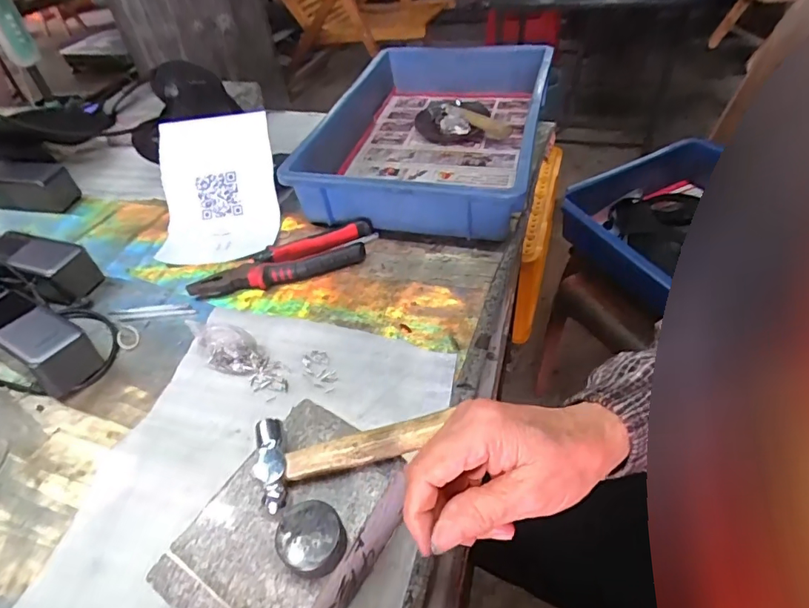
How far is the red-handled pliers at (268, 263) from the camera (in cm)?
57.0
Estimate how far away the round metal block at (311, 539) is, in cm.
28.6
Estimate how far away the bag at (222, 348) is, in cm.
47.8
